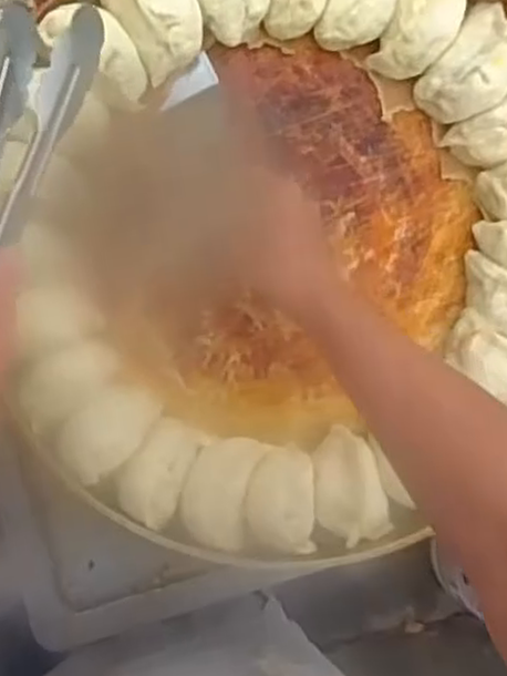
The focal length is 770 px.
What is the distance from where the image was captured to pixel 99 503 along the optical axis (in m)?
0.624

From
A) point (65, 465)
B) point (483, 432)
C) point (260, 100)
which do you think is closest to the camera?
point (483, 432)

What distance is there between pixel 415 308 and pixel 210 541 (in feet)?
0.914

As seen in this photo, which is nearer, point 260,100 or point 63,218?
point 63,218

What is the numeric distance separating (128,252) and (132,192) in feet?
0.164

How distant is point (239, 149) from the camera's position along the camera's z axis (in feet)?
2.201

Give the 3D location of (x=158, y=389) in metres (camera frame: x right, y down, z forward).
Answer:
(-0.083, 0.045, 0.667)

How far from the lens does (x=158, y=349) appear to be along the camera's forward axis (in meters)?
0.669

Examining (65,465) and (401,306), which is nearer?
(65,465)

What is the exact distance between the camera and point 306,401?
0.697m

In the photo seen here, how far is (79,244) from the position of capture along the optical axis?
2.077 ft

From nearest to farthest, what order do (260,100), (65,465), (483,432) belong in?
(483,432)
(65,465)
(260,100)

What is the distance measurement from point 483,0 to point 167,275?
1.194ft

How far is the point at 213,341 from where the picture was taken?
0.685 m

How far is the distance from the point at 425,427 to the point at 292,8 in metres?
0.383

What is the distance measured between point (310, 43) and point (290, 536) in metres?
0.427

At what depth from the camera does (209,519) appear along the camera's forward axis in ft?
2.134

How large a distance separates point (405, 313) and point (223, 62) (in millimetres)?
272

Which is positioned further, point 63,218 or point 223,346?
point 223,346

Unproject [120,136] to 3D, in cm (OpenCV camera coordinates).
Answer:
(-11.0, -16.5, 63.4)

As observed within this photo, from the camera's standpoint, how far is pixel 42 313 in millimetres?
616

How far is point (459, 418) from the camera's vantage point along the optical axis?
17.69 inches

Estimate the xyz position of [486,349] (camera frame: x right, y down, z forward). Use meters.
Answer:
(0.202, 0.011, 0.688)
